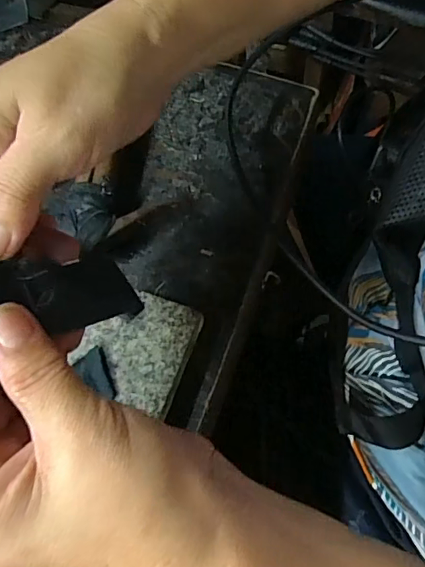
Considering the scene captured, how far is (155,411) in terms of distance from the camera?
0.912 feet

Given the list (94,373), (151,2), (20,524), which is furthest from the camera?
(94,373)

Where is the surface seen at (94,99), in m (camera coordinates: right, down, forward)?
(-0.044, -0.069, 0.173)

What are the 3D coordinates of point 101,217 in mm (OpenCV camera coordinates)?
(-72, -45, 314)

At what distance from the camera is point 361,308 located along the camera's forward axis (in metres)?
0.380

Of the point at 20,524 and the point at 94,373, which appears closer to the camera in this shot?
the point at 20,524

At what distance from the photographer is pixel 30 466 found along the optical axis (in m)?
0.174

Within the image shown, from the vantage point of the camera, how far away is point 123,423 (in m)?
0.177

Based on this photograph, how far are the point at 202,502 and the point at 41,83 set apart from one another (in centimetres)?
15.8

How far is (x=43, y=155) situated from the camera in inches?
6.75

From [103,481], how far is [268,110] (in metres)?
0.282

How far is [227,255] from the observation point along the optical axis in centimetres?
32.1

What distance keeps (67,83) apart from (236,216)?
175 millimetres

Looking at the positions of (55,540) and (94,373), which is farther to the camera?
(94,373)

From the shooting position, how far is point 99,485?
0.550ft

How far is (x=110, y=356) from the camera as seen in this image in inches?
11.49

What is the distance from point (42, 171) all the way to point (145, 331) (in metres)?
0.139

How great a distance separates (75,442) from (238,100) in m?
0.279

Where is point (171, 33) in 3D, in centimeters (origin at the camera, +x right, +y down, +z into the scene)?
(-1.8, -10.6, 19.1)

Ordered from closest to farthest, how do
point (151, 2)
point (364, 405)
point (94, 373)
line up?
1. point (151, 2)
2. point (94, 373)
3. point (364, 405)

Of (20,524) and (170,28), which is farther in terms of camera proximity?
(170,28)

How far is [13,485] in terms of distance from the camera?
0.171 meters

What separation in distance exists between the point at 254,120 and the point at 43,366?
250mm
